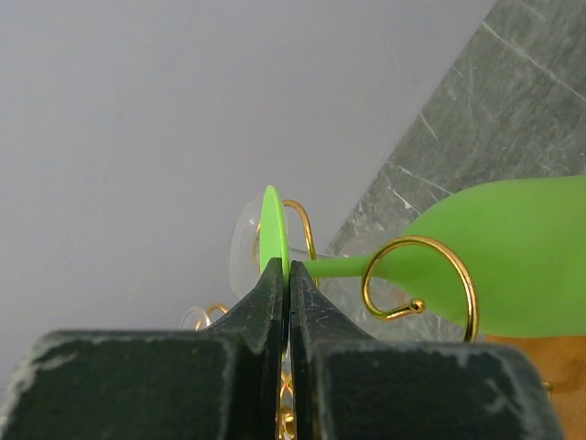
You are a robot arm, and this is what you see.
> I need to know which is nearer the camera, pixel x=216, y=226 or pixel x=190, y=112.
pixel x=190, y=112
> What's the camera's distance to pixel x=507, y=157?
45.3 cm
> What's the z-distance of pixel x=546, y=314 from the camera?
15.0 cm
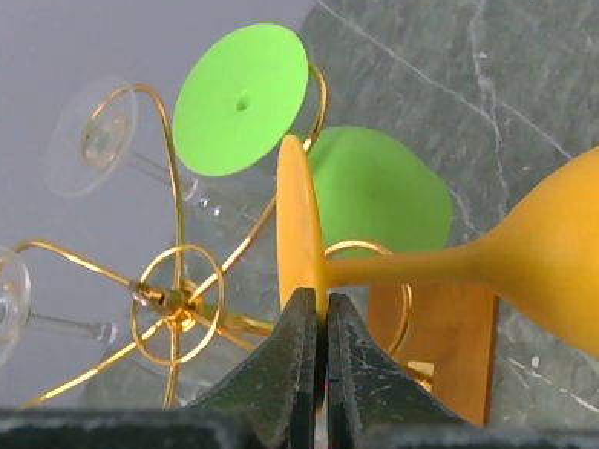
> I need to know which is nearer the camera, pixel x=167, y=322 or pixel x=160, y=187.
pixel x=167, y=322
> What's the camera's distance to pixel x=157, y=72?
65.6 cm
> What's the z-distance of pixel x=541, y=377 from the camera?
48.2 cm
